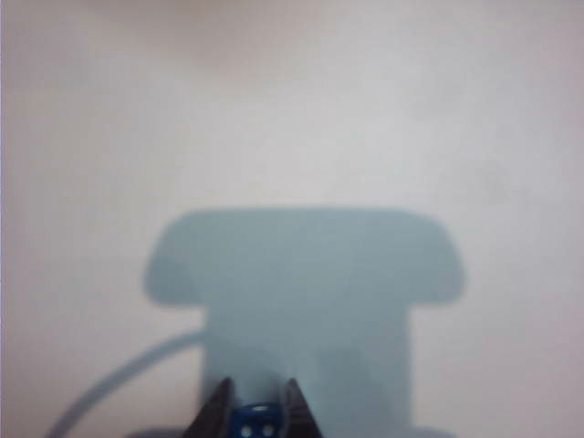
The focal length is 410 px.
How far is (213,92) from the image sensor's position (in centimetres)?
11.7

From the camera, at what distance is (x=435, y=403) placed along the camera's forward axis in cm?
10.4

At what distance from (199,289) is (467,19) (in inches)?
4.23

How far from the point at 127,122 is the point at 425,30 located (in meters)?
0.09

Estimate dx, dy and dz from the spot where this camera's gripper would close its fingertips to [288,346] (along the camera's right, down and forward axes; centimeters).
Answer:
(0.7, -0.4, 1.0)

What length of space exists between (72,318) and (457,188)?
10.7cm

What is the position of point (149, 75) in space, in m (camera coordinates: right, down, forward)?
(-0.042, -0.040, 0.118)

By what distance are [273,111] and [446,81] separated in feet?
0.16

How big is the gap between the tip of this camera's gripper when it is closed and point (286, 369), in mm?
11

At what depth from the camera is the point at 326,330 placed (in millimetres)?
107

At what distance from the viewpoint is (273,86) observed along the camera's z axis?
0.12 m

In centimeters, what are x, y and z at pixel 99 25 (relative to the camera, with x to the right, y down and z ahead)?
(-5.7, -5.6, 12.1)

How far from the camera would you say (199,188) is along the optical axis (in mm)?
113

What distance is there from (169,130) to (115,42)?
0.03m

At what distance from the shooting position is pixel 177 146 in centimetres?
11.5

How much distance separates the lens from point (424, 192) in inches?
4.43

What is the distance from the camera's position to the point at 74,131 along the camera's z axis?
11.5cm

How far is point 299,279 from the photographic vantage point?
0.357 feet

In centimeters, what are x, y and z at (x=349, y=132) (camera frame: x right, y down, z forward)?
(1.5, -2.4, 11.5)

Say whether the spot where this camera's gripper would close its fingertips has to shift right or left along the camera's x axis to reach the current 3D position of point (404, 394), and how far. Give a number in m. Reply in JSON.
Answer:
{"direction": "right", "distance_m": 0.036}

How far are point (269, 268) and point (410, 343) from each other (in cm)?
4.1
